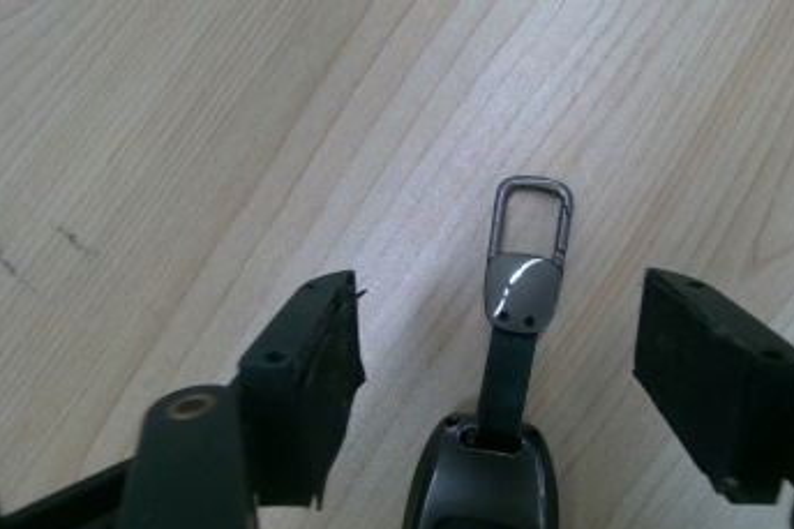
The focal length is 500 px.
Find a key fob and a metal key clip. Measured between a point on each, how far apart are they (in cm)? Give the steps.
Key fob: at (483, 490), depth ≈ 12.7 cm
Metal key clip: at (525, 276), depth ≈ 13.3 cm
Difference across the image ≈ 5.6 cm
Depth difference = 13.3 - 12.7 = 0.6 cm
Distance = √(difference across the image² + depth difference²) = √(5.6² + 0.6²) = 5.6 cm
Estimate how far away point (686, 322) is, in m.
0.084
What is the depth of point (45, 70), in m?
0.157
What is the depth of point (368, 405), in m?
0.147
